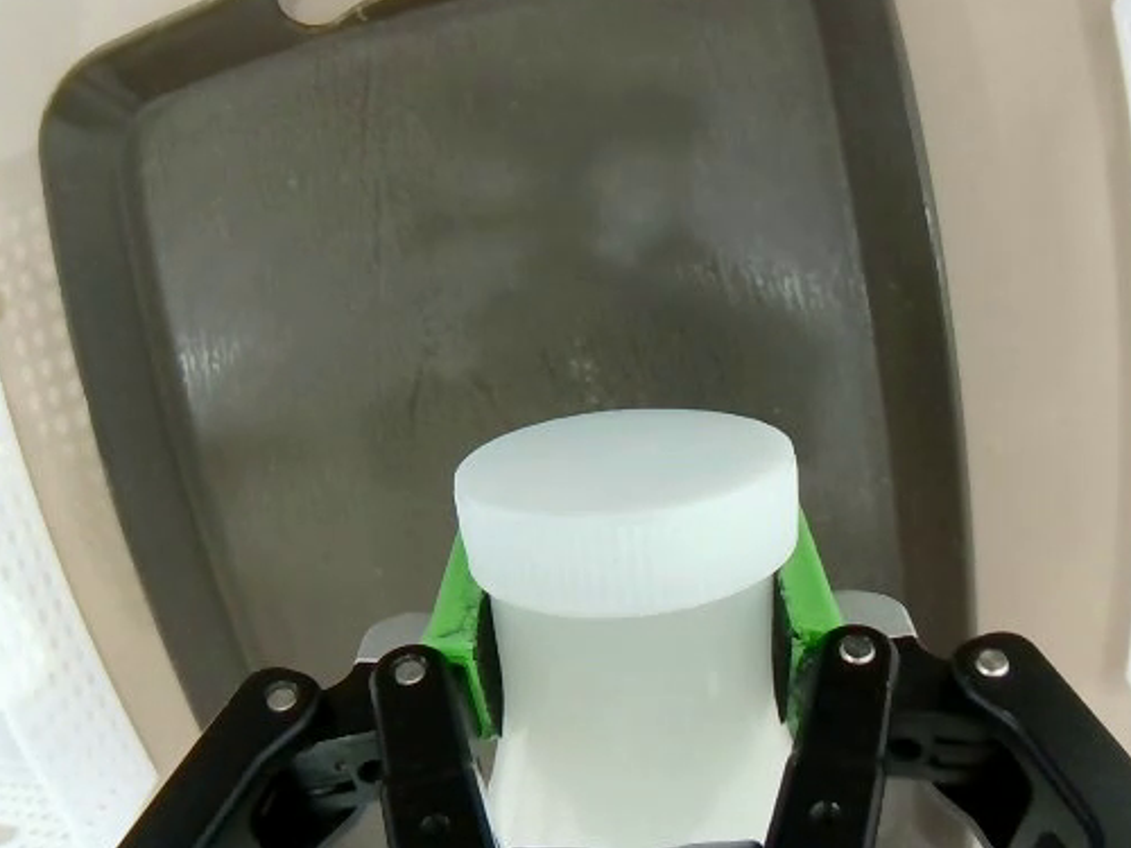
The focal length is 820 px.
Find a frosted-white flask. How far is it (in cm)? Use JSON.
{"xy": [625, 494], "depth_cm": 11.8}
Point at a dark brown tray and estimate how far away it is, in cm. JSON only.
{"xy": [575, 231], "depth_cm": 24.9}
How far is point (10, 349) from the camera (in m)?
0.267
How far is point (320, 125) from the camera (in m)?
0.245
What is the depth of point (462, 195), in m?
0.248
